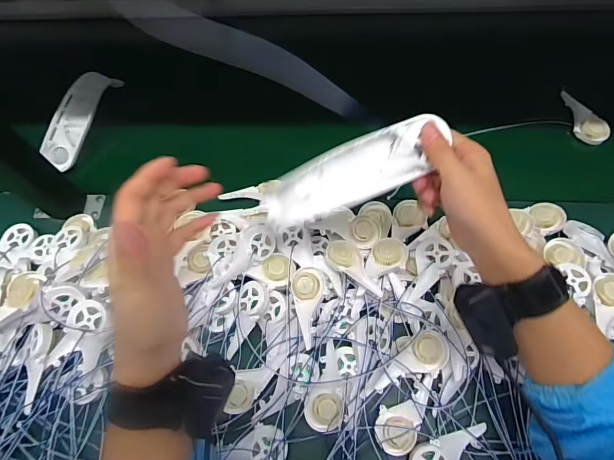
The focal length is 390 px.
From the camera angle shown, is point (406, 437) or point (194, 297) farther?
point (194, 297)

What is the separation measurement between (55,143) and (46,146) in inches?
0.53

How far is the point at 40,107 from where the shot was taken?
2.014 ft

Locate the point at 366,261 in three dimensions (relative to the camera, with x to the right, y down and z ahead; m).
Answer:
(0.074, 0.039, 0.478)

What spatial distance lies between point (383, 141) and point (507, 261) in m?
0.150

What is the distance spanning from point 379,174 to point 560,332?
0.211m

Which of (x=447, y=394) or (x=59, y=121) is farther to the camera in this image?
(x=59, y=121)

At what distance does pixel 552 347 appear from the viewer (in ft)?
1.111

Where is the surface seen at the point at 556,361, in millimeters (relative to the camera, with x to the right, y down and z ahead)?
(216, 114, 335)

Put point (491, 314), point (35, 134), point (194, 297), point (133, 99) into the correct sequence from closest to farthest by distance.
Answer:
point (491, 314), point (194, 297), point (35, 134), point (133, 99)

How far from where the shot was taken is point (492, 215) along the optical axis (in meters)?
0.326

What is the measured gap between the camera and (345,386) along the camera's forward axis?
42.6cm

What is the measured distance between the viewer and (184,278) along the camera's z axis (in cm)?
46.8

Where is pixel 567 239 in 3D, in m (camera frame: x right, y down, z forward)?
(0.318, 0.012, 0.470)

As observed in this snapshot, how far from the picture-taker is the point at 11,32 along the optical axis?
1.762 ft

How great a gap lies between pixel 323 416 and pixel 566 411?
22.6cm

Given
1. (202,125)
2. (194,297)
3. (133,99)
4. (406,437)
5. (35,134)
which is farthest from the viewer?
(202,125)

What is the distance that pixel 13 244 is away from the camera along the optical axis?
52.4cm

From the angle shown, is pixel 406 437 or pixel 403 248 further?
pixel 403 248

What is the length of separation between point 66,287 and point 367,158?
370 millimetres

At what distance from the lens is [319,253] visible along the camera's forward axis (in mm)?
492

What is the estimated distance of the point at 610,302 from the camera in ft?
1.387

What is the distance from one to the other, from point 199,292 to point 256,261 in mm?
78
